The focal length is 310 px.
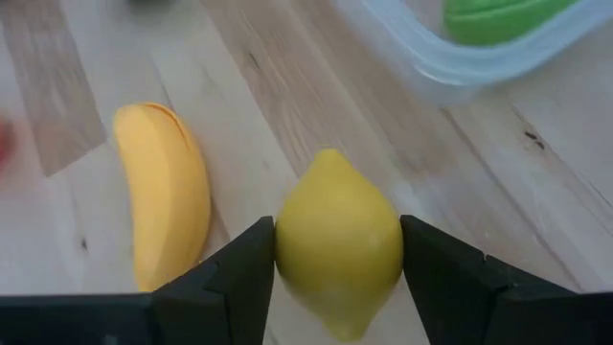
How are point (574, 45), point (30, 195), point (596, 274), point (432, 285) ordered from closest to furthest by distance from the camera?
point (432, 285) → point (596, 274) → point (574, 45) → point (30, 195)

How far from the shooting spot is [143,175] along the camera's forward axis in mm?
137

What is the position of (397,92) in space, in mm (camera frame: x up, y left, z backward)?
(41, -44, -155)

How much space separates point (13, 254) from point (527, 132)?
278mm

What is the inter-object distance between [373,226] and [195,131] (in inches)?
4.79

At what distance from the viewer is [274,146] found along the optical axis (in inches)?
6.36

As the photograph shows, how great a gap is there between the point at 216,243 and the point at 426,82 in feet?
0.432

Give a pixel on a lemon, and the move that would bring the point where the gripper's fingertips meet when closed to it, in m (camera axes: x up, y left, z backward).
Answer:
(337, 239), offset (0.000, 0.002, 0.022)

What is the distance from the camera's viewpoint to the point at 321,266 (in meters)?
0.087

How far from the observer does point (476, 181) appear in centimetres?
14.0

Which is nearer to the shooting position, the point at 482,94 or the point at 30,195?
the point at 482,94

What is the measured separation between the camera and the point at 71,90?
19.5cm

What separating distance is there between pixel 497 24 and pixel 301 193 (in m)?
0.096

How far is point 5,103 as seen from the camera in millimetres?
203

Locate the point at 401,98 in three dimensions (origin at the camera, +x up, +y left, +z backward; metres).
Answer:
(0.038, -0.047, -0.154)

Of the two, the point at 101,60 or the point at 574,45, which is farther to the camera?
the point at 101,60

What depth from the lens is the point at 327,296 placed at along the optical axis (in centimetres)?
8.8

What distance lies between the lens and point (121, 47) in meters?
0.195
